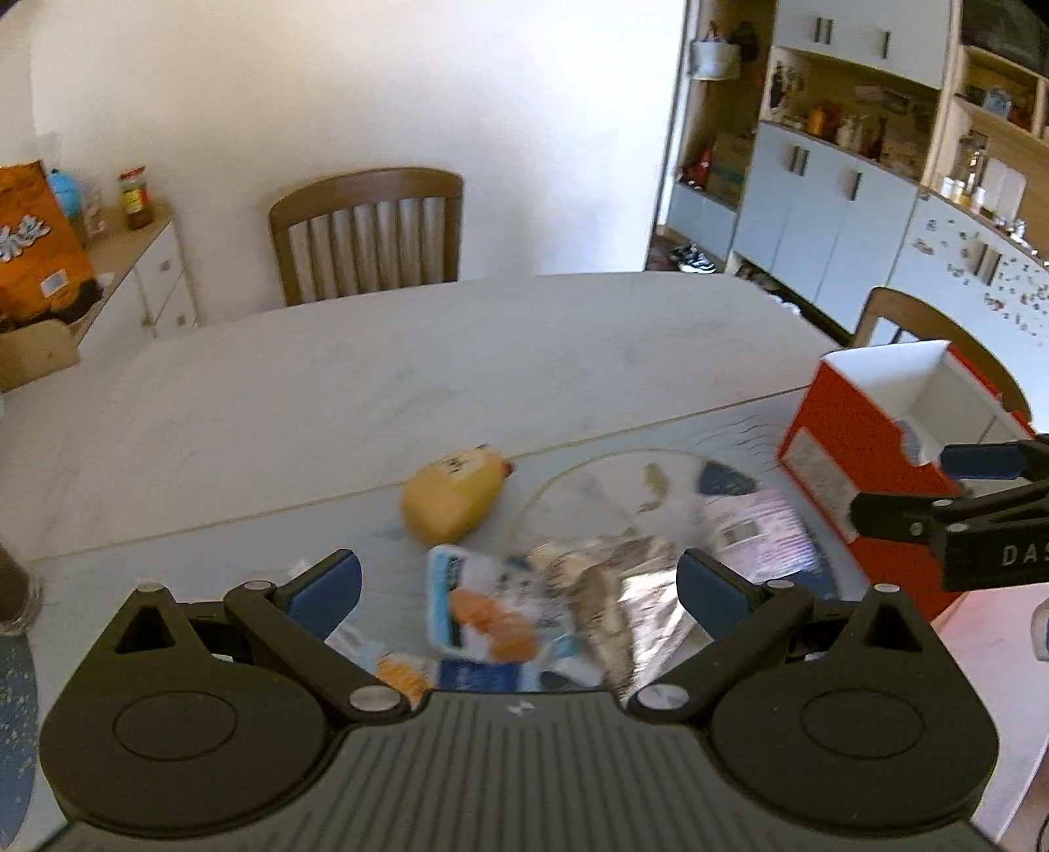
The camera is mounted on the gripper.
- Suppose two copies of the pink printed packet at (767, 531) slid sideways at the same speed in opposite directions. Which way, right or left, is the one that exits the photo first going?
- Right.
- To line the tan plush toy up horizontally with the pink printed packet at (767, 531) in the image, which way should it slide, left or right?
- Right.
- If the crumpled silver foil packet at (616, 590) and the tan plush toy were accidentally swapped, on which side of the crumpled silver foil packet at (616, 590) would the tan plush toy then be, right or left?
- Right.
